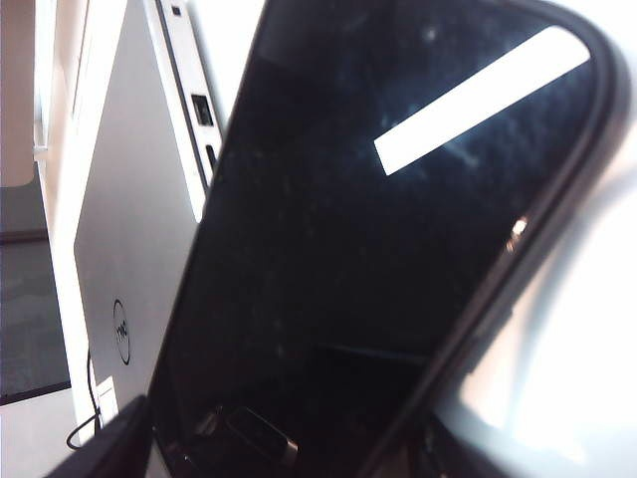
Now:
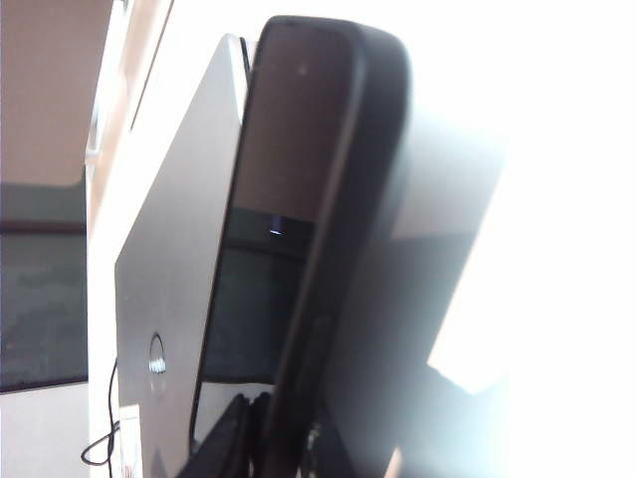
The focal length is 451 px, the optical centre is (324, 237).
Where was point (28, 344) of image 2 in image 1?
[8, 358]
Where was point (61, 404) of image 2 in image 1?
[50, 414]
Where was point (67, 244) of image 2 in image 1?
[35, 253]
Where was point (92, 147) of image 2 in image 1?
[40, 143]
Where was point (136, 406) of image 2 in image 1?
[110, 378]
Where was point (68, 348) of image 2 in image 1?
[50, 357]
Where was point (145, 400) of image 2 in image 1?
[117, 370]
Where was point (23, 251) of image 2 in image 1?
out of view
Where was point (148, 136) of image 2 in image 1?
[88, 114]
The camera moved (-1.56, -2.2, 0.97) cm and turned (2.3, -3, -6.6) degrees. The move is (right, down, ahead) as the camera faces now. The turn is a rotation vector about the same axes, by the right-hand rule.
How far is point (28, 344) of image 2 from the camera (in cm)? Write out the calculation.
In image 1: (8, 358)
Lens distortion: small
With the camera's turn undone = (8, 358) rotated by (-2.3, 3, 6.6) degrees = (27, 338)
Shift in y = 338 - 344 = -6 px, too small to triangulate
Depth by eye ≈ 217.2 cm
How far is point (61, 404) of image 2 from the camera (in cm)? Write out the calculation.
In image 1: (50, 414)
Lens distortion: small
With the camera's turn undone = (50, 414) rotated by (-2.3, 3, 6.6) degrees = (59, 398)
Shift in y = 398 - 404 = -6 px, too small to triangulate
Depth by eye ≈ 210.7 cm
